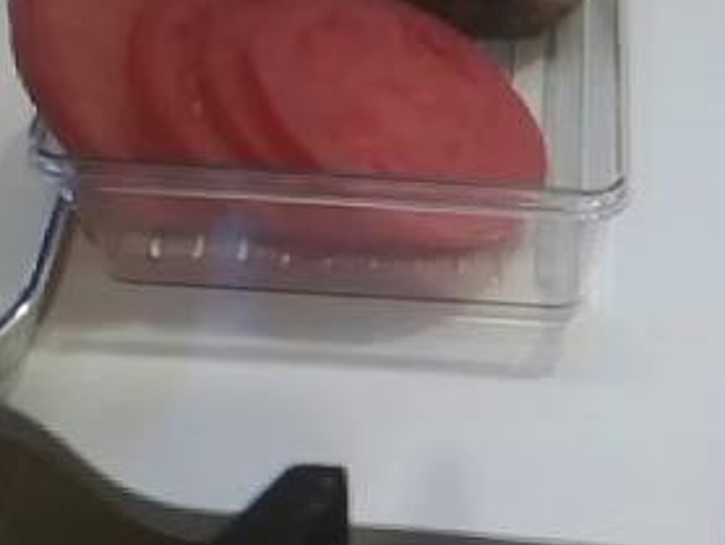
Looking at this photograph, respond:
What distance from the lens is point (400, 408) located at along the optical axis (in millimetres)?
307

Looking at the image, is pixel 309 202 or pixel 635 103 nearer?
pixel 309 202

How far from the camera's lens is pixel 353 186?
284 millimetres

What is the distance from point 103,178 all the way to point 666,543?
0.15 m

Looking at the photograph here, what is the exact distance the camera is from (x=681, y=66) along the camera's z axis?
372 mm

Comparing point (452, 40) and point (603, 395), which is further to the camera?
point (452, 40)

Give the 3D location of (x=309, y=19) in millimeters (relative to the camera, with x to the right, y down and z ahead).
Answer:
(-13, -63, 325)

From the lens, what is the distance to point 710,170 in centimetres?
34.7

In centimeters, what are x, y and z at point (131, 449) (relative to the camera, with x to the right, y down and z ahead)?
(-5.2, 4.1, 30.5)

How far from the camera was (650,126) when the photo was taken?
14.11 inches

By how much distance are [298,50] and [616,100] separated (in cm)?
9.0

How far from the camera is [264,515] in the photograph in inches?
4.16

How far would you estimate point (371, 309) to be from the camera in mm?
323

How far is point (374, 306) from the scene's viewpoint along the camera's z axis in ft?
1.06

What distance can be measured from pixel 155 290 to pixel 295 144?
0.202 ft

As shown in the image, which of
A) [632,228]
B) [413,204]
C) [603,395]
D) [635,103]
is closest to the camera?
[413,204]

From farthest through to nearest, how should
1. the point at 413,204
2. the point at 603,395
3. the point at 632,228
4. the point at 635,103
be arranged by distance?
the point at 635,103 → the point at 632,228 → the point at 603,395 → the point at 413,204

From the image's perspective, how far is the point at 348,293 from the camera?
0.32 meters

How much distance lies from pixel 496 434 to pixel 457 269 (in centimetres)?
4.2

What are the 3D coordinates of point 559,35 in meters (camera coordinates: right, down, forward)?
(0.058, -0.071, 0.375)

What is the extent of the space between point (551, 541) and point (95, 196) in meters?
0.13

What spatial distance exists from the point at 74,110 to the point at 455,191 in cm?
8.5
